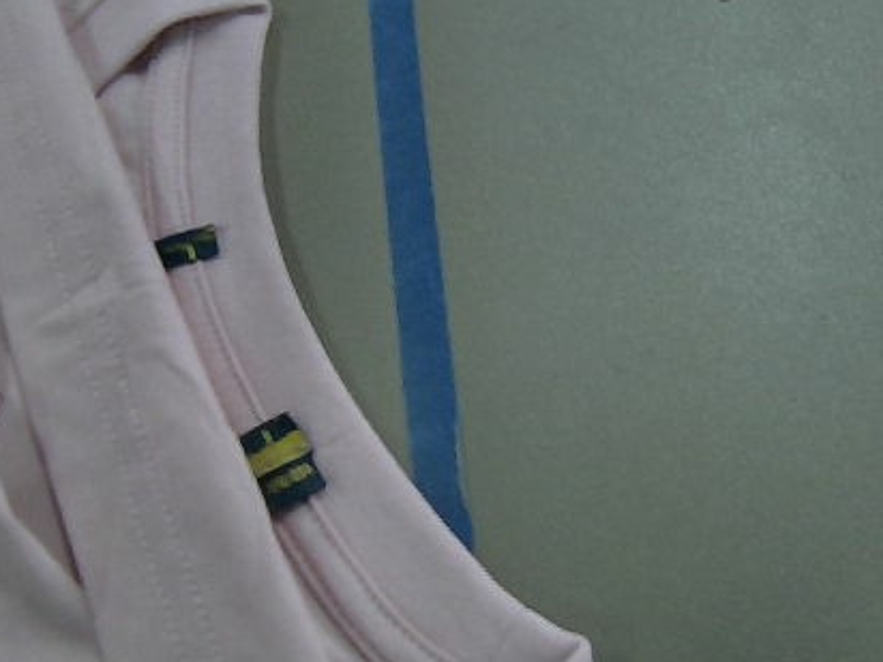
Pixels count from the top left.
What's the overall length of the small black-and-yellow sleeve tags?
It's 0.7 inches long.
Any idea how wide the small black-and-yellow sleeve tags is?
It's about 0.5 inches across.
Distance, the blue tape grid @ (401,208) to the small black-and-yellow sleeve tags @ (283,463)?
The distance is about 2.3 inches.
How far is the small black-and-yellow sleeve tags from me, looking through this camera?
The depth is 7.4 inches.
